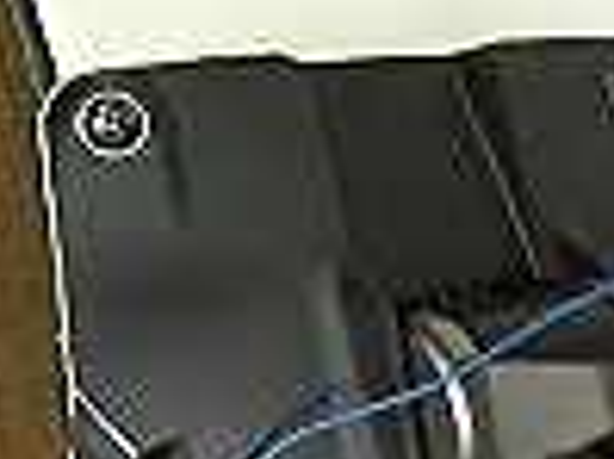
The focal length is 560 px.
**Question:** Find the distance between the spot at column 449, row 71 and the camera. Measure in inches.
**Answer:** approximately 22.7 in

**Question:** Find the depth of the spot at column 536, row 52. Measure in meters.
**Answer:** approximately 0.565 m

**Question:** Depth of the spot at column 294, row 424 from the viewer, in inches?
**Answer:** approximately 15.4 in

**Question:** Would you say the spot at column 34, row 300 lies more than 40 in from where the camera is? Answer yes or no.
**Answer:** no

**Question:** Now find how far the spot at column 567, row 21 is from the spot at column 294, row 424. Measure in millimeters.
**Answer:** approximately 873 mm

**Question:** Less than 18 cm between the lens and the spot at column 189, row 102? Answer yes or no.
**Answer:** no

